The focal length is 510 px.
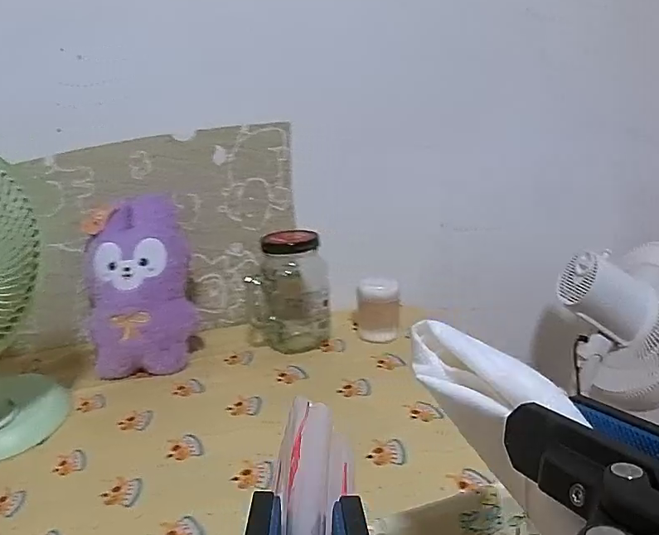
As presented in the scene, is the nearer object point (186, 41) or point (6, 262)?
point (6, 262)

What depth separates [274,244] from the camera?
1.959ft

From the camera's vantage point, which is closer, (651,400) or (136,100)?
(136,100)

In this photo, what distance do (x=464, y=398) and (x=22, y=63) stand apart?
0.67m

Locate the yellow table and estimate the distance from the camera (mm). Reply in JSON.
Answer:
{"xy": [146, 460], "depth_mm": 423}

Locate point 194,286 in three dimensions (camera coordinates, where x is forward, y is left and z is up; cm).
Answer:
(69.1, 18.6, -2.3)

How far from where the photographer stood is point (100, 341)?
1.865 ft

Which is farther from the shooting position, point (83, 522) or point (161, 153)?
point (161, 153)

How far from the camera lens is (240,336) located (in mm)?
683

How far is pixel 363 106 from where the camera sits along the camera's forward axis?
0.70 m

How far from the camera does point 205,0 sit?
0.60 m

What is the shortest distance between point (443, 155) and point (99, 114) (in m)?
0.48

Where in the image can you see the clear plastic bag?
(316, 460)

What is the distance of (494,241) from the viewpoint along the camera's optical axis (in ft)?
2.67

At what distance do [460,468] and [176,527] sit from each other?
24.0 cm

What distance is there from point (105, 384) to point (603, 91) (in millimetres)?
932

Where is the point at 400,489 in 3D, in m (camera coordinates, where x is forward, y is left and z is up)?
(0.379, -0.059, -0.175)

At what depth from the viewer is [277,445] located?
442mm

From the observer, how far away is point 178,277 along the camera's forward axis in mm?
599
